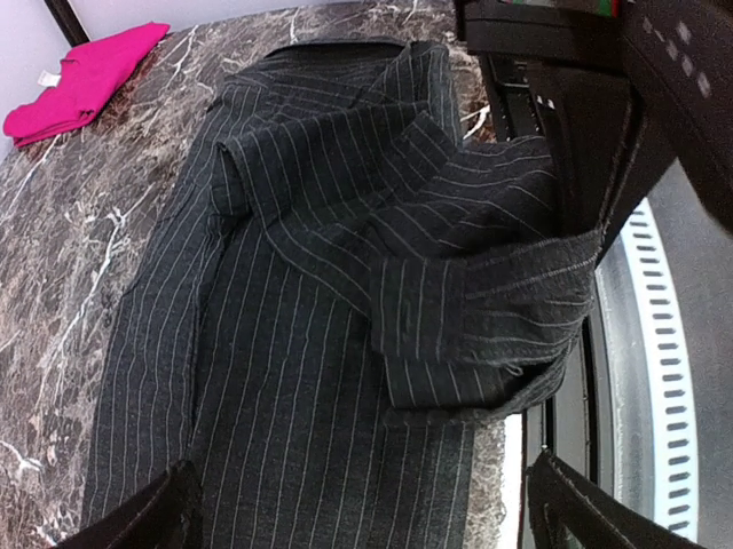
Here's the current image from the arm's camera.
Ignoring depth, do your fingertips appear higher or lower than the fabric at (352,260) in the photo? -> lower
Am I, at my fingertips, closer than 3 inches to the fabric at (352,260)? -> nope
